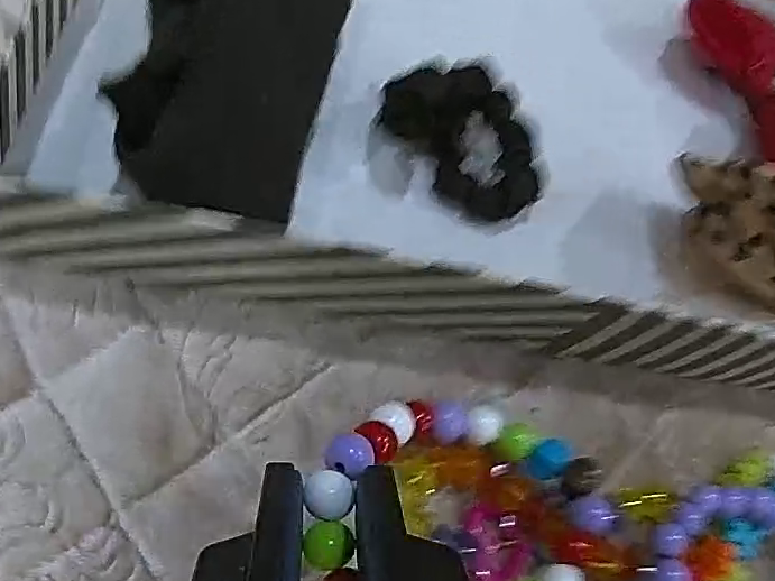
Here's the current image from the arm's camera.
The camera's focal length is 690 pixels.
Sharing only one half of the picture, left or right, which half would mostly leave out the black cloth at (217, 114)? Right
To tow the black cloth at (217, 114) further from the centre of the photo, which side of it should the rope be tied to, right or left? Left
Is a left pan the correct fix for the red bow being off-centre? No
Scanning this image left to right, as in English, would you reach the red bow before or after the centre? After
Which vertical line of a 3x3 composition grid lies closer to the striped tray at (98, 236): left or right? Left
